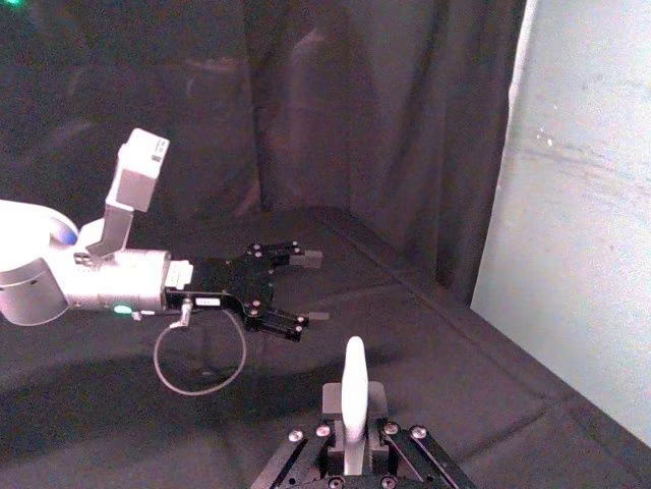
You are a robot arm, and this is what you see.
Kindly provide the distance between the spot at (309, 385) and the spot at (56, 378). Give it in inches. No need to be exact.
11 in

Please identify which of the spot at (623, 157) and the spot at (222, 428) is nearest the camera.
the spot at (222, 428)

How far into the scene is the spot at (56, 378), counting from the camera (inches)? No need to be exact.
17 in

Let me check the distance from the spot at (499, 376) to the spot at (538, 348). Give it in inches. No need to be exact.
18 in

